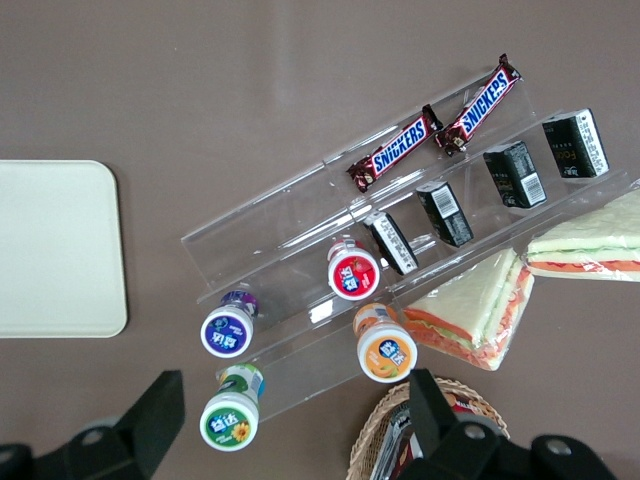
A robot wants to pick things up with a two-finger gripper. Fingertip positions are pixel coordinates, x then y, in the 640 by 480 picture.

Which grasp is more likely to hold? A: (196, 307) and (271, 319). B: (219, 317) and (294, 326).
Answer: A

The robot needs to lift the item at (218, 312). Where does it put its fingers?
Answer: [[195, 332], [268, 311]]

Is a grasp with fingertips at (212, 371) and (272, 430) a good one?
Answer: Yes

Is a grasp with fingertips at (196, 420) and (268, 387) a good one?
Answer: Yes

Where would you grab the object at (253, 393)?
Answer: [[199, 396], [269, 419]]

